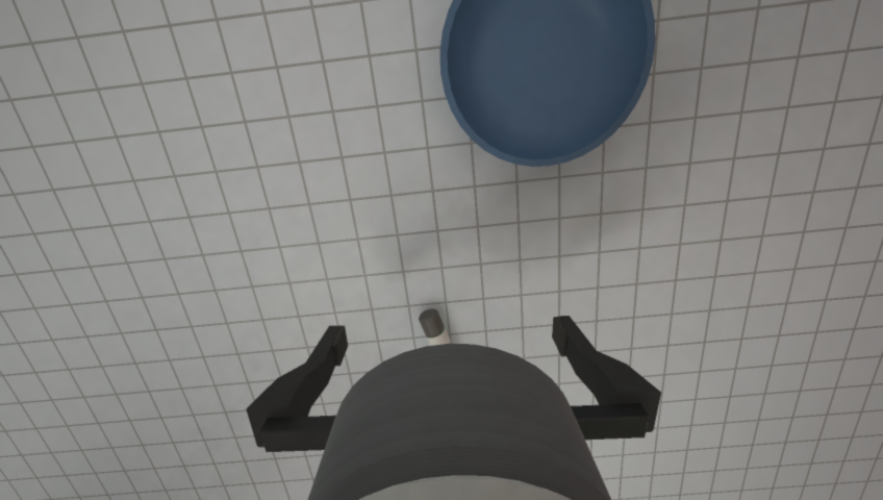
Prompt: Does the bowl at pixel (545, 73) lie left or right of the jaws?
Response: Right

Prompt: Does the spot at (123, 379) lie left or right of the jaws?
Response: Left

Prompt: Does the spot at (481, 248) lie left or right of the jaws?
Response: Right

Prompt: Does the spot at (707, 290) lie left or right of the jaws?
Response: Right

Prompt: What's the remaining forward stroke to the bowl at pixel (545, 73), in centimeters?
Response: 4.0 centimeters

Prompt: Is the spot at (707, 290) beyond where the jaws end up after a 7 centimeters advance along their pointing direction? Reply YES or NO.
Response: NO

